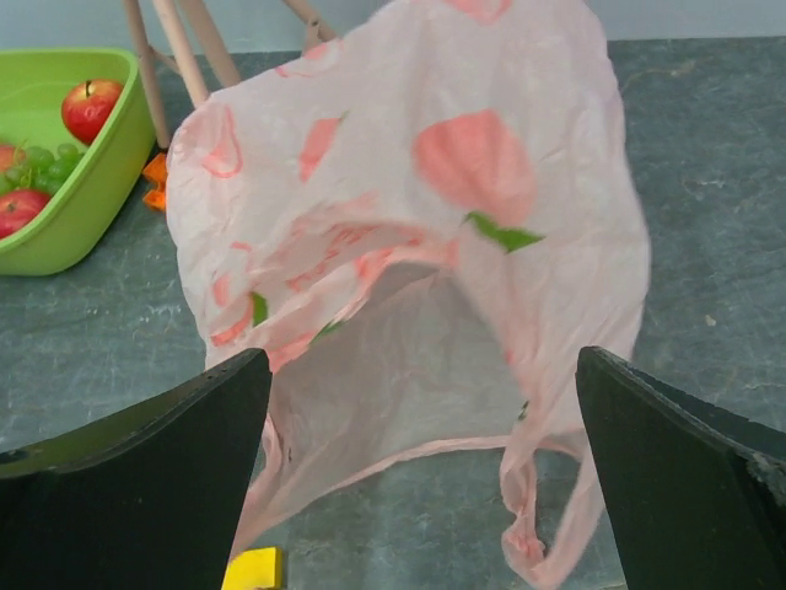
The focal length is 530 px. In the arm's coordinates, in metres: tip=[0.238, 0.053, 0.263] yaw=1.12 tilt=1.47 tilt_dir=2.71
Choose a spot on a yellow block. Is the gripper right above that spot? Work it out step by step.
Yellow block: at (258, 566)
Going straight down, the gripper lands at: (479, 526)
Gap right in the image ≈ -0.148 m
Gap up in the image ≈ -0.024 m
Image right, in the arm's axes = (cos(yaw), sin(yaw)) = (cos(1.12), sin(1.12)) = (0.436, 0.900)
Image up, in the arm's axes = (-sin(yaw), cos(yaw)) = (-0.900, 0.436)
Move = gap right * image right + gap up * image up = -0.148 * (0.436, 0.900) + (-0.024) * (-0.900, 0.436) = (-0.043, -0.144) m
Target = tip + move = (0.238, 0.053) + (-0.043, -0.144) = (0.195, -0.091) m
Distance to move = sqrt((-0.043)^2 + (-0.144)^2) = 0.150 m
Lined up (within 0.02 m)? 0.150 >= 0.02, so no
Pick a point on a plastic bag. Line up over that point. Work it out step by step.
Plastic bag: at (405, 215)
Going straight down, the gripper lands at: (479, 526)
Gap right in the image ≈ -0.014 m
Gap up in the image ≈ 0.093 m
Image right, in the arm's axes = (cos(yaw), sin(yaw)) = (cos(1.12), sin(1.12)) = (0.436, 0.900)
Image up, in the arm's axes = (-sin(yaw), cos(yaw)) = (-0.900, 0.436)
Move = gap right * image right + gap up * image up = -0.014 * (0.436, 0.900) + 0.093 * (-0.900, 0.436) = (-0.090, 0.028) m
Target = tip + move = (0.238, 0.053) + (-0.090, 0.028) = (0.148, 0.081) m
Distance to move = sqrt((-0.090)^2 + 0.028^2) = 0.094 m
Already lined up (within 0.02 m)? 0.094 >= 0.02, so no
